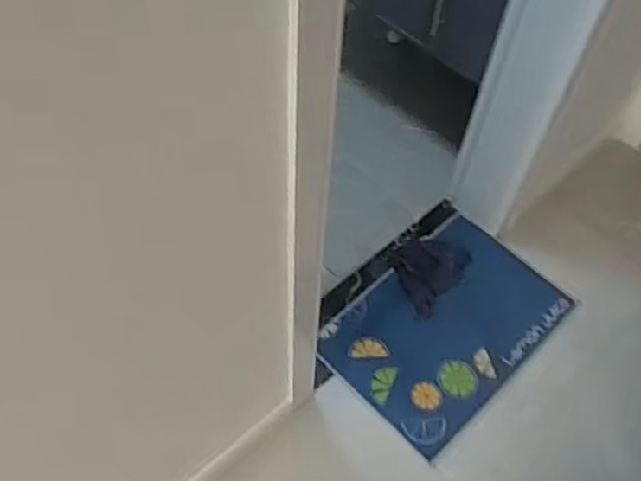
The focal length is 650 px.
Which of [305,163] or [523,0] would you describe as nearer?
[305,163]

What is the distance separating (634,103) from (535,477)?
1252 millimetres

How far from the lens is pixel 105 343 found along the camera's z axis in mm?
1274

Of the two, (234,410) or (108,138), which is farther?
(234,410)

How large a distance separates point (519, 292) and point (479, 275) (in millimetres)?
118

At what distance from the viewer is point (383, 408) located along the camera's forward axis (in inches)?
61.97

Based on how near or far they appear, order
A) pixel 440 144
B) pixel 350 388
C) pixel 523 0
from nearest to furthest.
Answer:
pixel 523 0
pixel 350 388
pixel 440 144

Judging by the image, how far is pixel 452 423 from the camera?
5.100 feet

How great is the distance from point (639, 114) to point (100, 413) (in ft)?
6.07

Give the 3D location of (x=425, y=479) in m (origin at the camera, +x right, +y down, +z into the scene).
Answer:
(0.235, 0.538, 1.468)

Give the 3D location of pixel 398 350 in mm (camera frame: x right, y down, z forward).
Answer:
(196, 280, 1651)

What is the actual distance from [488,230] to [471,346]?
1.225ft

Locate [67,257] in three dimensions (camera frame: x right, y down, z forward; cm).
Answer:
(-48.5, 3.2, 121.3)

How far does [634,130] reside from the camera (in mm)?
2179

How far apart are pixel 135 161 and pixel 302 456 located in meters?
0.78

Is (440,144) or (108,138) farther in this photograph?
(440,144)

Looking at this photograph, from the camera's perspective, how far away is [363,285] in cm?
174.3

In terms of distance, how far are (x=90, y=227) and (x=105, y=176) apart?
0.12 m

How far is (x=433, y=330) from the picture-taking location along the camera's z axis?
65.54 inches

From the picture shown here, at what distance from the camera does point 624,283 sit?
5.870ft

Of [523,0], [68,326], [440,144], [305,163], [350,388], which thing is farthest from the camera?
[440,144]

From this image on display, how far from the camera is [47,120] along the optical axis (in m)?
1.15

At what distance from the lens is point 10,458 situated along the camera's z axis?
1117 millimetres
